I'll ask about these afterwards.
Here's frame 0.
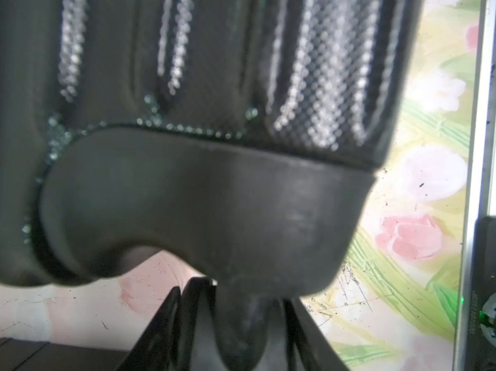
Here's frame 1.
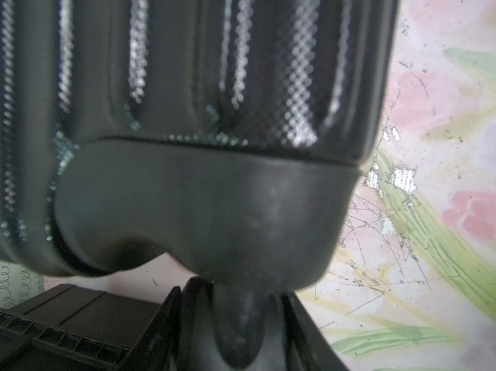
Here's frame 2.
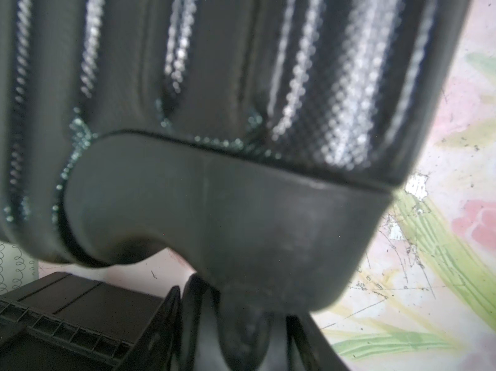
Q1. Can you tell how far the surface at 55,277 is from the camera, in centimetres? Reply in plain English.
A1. Looks like 33.8 cm.

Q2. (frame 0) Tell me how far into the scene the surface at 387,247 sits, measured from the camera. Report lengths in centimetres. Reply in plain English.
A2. 25.8 cm or so.

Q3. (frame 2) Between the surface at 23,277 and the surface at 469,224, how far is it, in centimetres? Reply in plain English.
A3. Somewhere around 67.9 cm.

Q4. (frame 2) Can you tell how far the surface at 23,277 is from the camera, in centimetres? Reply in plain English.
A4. The camera is 36.2 cm from the surface at 23,277.

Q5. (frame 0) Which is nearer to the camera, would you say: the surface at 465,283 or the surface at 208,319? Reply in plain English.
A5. The surface at 208,319 is closer to the camera.

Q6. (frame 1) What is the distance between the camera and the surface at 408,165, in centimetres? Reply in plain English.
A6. Its depth is about 24.5 cm.

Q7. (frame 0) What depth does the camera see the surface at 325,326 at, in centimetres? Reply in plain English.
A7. Looks like 27.2 cm.

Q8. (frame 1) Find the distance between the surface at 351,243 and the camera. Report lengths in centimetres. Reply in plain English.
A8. Looks like 26.5 cm.

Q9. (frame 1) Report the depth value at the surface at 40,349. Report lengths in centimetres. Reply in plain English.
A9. Roughly 23.4 cm from the viewpoint.

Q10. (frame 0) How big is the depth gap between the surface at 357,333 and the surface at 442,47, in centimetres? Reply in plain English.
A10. Something like 3.6 cm.

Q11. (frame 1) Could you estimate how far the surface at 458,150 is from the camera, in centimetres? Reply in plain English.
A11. I'd say 23.5 cm.

